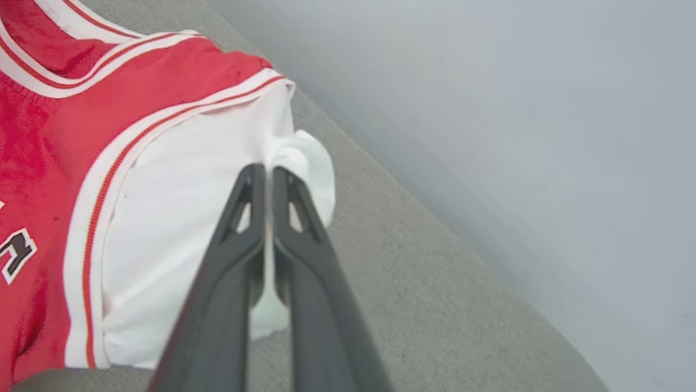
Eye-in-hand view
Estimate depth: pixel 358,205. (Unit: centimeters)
36.9 cm
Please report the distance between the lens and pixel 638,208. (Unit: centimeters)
48.5 cm
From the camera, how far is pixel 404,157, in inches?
23.2 in
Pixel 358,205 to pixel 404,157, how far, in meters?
0.238 m
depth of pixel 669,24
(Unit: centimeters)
35.5 cm
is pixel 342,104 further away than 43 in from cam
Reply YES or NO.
NO
